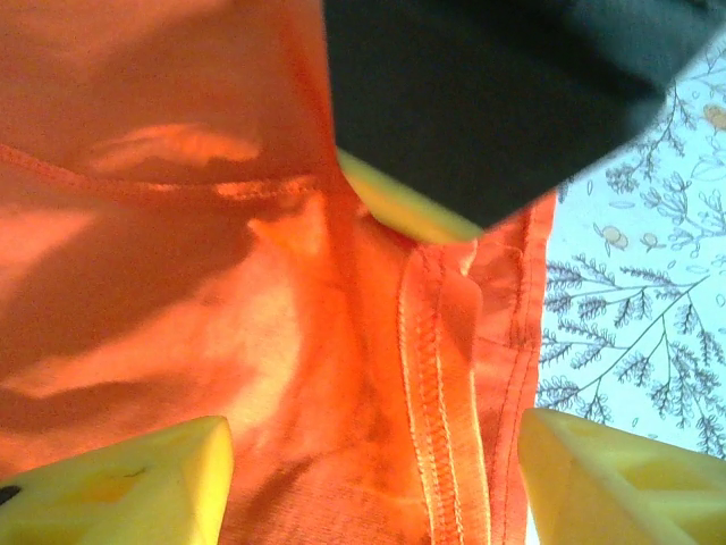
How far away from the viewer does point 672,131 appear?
0.857 ft

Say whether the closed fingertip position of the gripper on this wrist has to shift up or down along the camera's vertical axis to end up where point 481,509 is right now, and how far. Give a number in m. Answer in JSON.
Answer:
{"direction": "down", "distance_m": 0.036}

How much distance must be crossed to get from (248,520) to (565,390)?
13.3cm

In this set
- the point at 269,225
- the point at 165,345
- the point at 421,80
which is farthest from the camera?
the point at 269,225

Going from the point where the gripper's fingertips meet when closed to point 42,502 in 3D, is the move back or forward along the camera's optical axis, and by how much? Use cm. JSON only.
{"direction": "back", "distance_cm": 3.2}

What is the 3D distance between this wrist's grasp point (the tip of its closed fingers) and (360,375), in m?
0.068

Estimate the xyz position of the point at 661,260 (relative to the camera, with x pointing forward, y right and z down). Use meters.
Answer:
(0.218, 0.147, -0.006)

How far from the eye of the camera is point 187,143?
19.3cm

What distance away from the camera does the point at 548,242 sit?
0.217 meters

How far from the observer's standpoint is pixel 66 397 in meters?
0.140

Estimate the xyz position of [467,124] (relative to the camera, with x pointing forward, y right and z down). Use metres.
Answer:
(0.073, 0.017, -0.025)

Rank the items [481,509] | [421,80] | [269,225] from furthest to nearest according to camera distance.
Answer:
[269,225], [481,509], [421,80]

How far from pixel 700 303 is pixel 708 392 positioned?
43mm

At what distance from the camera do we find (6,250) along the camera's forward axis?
0.520 ft

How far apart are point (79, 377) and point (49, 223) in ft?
0.210

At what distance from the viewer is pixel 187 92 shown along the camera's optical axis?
20.7 cm

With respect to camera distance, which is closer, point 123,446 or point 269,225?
point 123,446

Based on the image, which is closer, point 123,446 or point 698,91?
point 123,446

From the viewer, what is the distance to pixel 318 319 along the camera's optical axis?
0.168 metres

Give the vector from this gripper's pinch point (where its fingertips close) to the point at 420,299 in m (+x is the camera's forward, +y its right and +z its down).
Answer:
(0.024, 0.012, -0.027)

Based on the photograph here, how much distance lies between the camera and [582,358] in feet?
0.627

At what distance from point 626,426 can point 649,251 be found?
0.091m

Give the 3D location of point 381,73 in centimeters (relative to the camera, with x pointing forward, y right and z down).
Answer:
(7.3, 0.2, -3.3)

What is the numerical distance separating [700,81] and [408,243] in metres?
0.290

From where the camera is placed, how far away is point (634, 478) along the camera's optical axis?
7.2 centimetres

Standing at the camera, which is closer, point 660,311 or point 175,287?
point 175,287
